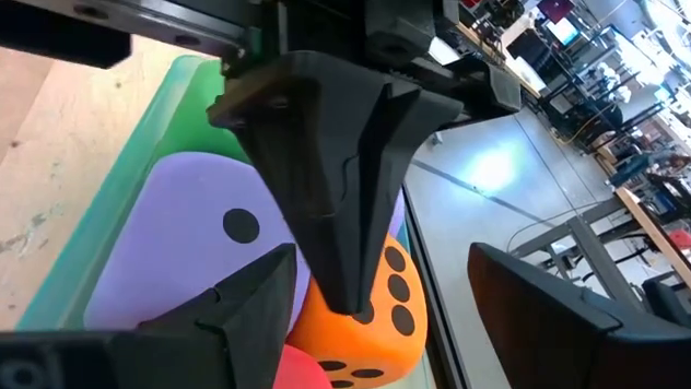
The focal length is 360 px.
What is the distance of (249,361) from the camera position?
0.071 meters

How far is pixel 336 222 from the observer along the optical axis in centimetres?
10.3

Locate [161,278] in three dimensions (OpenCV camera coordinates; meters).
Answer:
(-0.064, 0.029, 0.122)

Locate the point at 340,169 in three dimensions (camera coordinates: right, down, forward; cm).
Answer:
(-0.1, -0.7, 10.2)

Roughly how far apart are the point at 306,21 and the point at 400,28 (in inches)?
1.04

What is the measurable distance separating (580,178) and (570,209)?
855mm

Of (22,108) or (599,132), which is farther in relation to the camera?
(599,132)

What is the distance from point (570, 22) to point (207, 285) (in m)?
5.760

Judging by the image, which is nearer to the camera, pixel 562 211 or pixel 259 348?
pixel 259 348

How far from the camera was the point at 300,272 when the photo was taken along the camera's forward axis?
0.158m

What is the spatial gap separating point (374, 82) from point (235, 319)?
2.67 inches

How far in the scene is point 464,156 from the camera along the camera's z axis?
3005 mm

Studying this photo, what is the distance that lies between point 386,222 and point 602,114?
5623 millimetres

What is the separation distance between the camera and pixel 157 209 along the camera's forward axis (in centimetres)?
13.4

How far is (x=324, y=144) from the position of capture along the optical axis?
0.096m

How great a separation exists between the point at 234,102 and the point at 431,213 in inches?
84.20

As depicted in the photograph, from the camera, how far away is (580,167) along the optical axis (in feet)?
15.187

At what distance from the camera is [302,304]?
15.8cm

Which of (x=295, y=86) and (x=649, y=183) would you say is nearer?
(x=295, y=86)

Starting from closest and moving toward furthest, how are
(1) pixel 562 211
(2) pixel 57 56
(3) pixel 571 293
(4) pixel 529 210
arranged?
1. (3) pixel 571 293
2. (2) pixel 57 56
3. (4) pixel 529 210
4. (1) pixel 562 211

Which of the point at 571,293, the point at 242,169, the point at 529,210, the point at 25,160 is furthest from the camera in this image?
the point at 529,210

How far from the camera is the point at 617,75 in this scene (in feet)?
14.435

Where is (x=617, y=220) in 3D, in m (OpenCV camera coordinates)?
(1.721, 0.163, 2.221)
